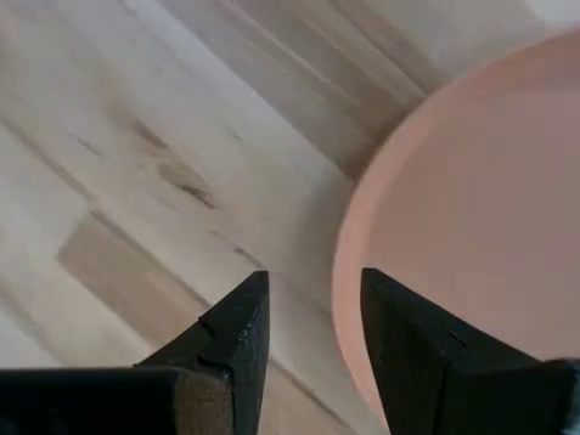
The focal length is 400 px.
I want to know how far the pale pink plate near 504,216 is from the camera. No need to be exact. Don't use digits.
Sixteen centimetres.
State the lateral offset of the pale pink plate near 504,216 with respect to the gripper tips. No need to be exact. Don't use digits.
Right eight centimetres.
